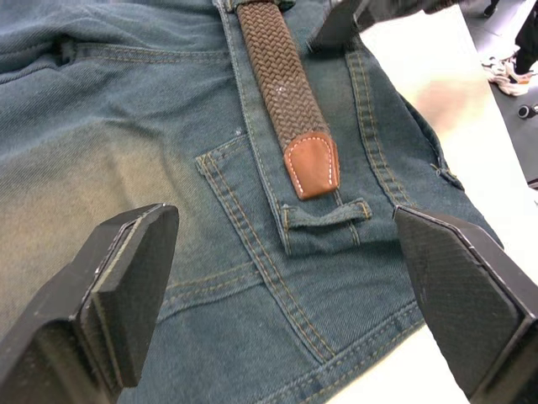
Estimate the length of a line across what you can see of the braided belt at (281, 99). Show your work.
True span ≈ 2.9 cm
Edge pixels: (266, 105), (310, 90)
Span in the image = √((310 - 266)² + (105 - 90)²) = 46 px
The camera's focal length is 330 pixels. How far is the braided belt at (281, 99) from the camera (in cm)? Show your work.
Distance from the camera = focal length · true span / span in the image = 330 · 2.9 / 46 = 20.8 cm
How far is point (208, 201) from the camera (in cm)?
17.9
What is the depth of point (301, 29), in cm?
23.5
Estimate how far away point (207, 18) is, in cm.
22.9
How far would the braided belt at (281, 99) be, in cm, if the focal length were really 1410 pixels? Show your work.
Distance from the camera = focal length · true span / span in the image = 1410 · 2.9 / 46 = 88.9 cm
